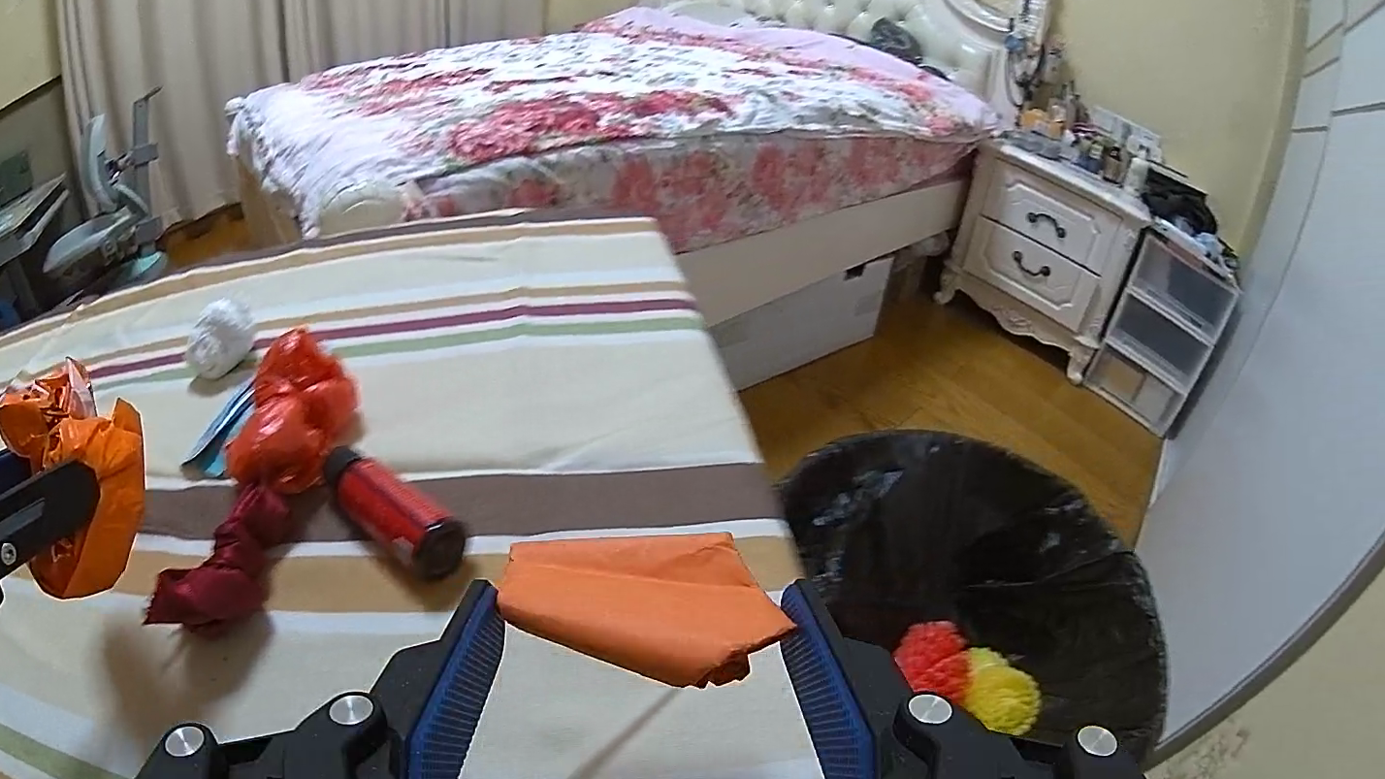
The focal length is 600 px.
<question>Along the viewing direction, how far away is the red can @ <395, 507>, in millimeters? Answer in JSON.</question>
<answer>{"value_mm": 187}</answer>
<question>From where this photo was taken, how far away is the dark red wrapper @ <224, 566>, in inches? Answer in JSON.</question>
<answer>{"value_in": 6.6}</answer>
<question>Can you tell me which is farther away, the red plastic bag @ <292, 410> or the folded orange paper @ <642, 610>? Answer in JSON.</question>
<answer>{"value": "red plastic bag"}</answer>
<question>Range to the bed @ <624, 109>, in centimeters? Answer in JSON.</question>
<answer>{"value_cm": 74.7}</answer>
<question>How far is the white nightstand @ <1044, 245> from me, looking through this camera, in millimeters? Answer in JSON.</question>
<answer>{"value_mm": 1315}</answer>
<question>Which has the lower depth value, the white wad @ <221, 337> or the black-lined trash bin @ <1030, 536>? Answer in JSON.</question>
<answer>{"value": "white wad"}</answer>
